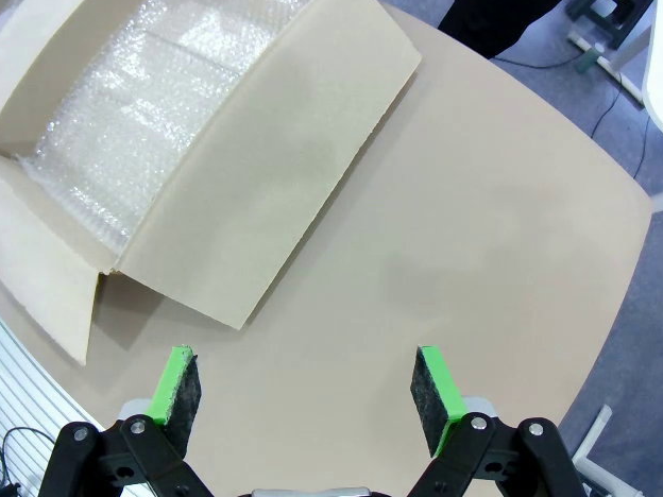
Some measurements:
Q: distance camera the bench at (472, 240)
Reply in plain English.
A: In camera coordinates, the bench at (472, 240) has a depth of 370 mm.
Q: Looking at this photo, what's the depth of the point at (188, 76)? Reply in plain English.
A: The range from the camera to the point at (188, 76) is 385 mm.
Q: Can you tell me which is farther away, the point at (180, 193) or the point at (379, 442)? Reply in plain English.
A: Of the point at (180, 193) and the point at (379, 442), the camera is farther from the point at (379, 442).
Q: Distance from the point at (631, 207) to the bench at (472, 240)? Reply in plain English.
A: The 3D distance between the bench at (472, 240) and the point at (631, 207) comes to 236 mm.
